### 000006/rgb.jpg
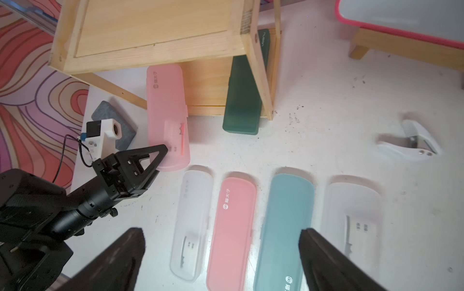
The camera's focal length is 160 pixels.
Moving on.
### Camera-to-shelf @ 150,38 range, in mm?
194mm

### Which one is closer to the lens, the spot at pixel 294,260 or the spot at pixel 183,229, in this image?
the spot at pixel 294,260

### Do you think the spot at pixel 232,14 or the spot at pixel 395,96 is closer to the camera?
the spot at pixel 232,14

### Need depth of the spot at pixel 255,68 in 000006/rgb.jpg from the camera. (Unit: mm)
170mm

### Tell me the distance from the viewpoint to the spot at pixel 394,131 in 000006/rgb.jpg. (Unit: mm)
268mm

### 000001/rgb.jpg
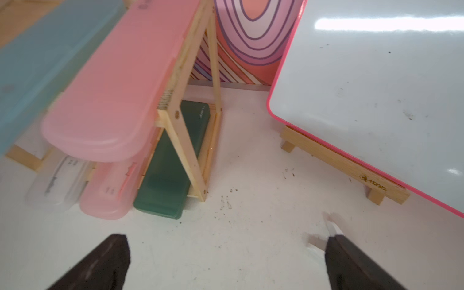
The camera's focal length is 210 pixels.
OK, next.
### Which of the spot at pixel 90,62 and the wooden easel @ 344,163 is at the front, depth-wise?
the spot at pixel 90,62

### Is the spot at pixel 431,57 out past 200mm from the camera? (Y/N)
Y

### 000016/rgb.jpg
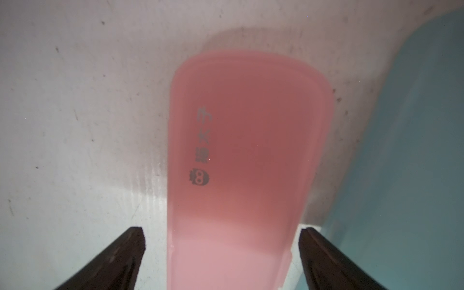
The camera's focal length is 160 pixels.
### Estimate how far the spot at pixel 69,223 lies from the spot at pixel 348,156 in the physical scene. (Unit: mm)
211mm

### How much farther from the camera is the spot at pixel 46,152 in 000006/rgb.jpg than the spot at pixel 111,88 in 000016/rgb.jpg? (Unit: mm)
426mm

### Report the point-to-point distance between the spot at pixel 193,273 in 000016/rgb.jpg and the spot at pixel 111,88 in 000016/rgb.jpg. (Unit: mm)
131mm

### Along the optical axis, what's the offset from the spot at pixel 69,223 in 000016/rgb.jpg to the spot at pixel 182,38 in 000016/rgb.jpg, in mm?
-54mm

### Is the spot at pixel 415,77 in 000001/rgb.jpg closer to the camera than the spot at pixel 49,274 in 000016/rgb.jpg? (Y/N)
N

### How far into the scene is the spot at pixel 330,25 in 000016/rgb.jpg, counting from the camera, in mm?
73mm

